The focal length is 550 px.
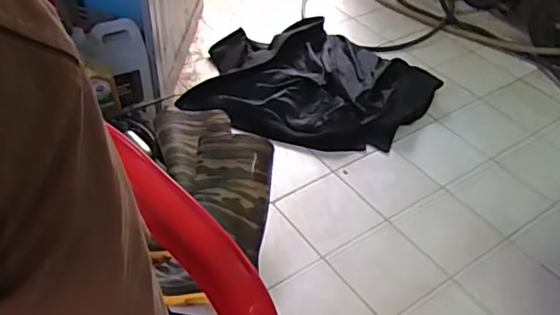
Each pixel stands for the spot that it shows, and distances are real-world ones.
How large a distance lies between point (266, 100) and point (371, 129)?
0.306 m

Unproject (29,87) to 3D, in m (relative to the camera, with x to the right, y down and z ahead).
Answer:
(-0.092, -0.026, 0.202)

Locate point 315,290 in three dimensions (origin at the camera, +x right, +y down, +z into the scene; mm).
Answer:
(76, 282, 1163)

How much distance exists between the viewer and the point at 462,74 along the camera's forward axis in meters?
1.821

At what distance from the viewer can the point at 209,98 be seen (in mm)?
1552

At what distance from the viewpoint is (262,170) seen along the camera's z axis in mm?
1172

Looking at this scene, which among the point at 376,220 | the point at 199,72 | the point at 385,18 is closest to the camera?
the point at 376,220

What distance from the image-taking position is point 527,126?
1589 millimetres

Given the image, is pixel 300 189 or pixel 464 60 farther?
pixel 464 60

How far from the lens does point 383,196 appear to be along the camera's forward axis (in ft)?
4.540

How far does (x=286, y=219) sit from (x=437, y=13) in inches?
48.27

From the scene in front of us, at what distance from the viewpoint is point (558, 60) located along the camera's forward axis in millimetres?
1851

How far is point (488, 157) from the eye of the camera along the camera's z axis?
149.3cm

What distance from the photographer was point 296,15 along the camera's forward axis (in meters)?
2.166

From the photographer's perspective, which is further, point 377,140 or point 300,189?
point 377,140

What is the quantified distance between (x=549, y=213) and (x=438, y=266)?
1.126 ft

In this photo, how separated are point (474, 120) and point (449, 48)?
1.330 ft

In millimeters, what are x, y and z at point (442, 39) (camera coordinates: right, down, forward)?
(587, -427, 1969)

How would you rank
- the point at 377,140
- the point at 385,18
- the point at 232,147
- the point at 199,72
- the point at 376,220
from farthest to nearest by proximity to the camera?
the point at 385,18, the point at 199,72, the point at 377,140, the point at 376,220, the point at 232,147

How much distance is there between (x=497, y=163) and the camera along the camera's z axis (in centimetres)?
147.5

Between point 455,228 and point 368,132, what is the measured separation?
360 millimetres

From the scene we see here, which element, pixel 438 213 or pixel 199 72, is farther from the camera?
pixel 199 72

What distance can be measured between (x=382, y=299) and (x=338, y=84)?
0.675 metres
